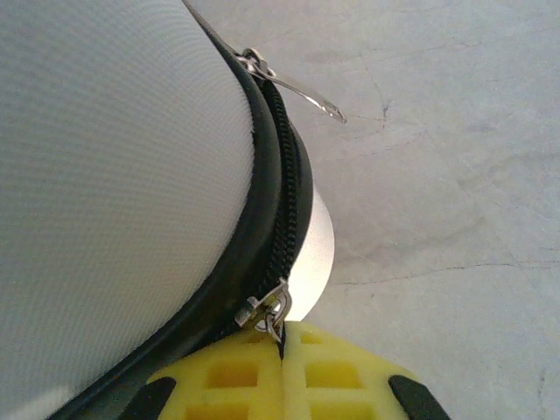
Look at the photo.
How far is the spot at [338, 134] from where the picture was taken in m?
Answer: 0.217
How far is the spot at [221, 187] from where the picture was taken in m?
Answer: 0.067
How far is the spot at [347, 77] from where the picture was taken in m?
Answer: 0.232
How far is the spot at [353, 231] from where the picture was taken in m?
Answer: 0.189
